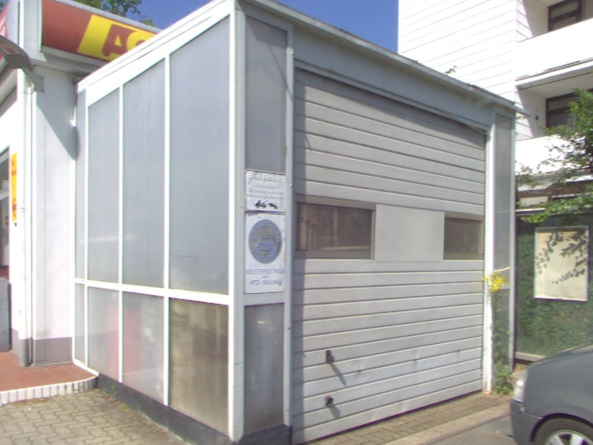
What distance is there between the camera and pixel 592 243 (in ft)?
19.6

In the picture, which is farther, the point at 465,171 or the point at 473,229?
the point at 473,229

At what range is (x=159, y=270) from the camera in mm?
4494

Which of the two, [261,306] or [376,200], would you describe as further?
[376,200]

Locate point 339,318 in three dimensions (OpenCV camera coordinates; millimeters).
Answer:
(372, 810, 4352)

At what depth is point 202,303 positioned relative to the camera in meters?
3.95

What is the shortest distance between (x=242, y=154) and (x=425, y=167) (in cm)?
231

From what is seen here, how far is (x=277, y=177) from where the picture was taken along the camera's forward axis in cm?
392

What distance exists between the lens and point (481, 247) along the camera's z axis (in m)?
6.73

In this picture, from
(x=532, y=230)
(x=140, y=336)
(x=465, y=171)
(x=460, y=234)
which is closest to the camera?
(x=140, y=336)

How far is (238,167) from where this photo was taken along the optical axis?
366cm

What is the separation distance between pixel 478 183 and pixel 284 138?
2944 millimetres

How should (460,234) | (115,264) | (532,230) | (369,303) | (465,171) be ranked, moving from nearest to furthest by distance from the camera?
(369,303) < (115,264) < (465,171) < (532,230) < (460,234)

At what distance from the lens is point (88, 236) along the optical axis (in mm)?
5995

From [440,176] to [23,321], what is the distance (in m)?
5.18

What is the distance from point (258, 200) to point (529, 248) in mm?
4380

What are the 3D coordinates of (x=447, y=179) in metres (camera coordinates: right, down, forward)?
(1.64, -0.44, 5.52)

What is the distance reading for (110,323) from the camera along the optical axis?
5.45 meters

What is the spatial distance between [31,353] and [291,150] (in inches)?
173

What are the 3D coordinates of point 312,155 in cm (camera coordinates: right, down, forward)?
(13, -53, 424)

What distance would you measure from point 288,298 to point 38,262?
381 cm

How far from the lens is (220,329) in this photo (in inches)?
149

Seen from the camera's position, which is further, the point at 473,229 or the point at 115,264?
the point at 473,229
